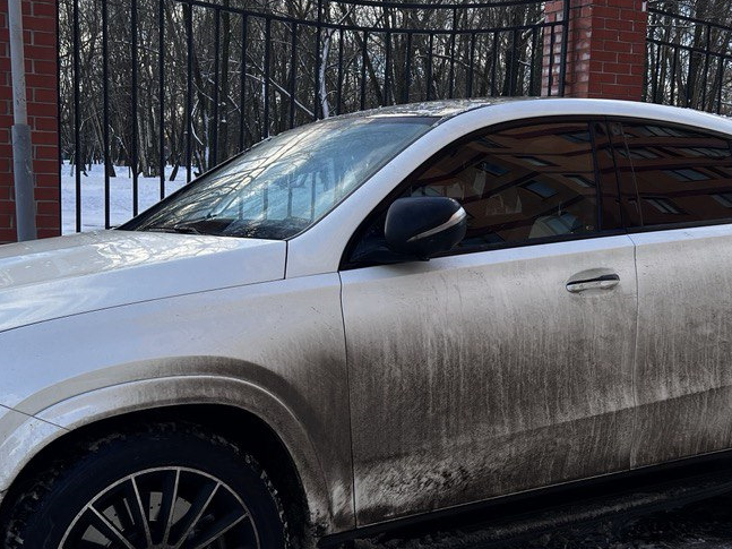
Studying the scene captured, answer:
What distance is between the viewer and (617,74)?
9.26 meters

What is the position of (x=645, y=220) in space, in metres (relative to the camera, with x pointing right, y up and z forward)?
(1.05, 0.20, 3.88)

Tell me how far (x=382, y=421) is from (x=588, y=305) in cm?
91

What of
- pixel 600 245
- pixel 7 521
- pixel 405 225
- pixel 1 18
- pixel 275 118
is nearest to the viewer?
pixel 7 521

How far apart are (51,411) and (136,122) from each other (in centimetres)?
549

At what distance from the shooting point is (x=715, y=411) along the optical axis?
3.88m

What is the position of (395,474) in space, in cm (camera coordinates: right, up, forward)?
(9, -63, 319)

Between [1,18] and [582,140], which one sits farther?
[1,18]

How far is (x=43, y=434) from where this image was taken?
262 cm

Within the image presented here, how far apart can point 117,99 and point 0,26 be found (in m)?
31.7

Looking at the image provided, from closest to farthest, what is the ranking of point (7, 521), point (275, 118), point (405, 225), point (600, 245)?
point (7, 521)
point (405, 225)
point (600, 245)
point (275, 118)

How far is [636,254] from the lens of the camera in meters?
3.74

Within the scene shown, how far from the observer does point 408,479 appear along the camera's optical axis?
3.22 meters

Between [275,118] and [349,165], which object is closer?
[349,165]

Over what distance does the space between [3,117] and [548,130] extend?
13.0 ft

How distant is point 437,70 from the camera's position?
76.5ft

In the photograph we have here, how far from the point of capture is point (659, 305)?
3.73 metres

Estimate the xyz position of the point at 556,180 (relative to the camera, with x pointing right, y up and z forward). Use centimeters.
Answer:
(69, 34, 375)

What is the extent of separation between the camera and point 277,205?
11.7 ft

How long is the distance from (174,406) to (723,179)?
2.52 m

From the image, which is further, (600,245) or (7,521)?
(600,245)

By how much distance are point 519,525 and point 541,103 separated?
155cm

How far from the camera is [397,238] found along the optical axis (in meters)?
3.13
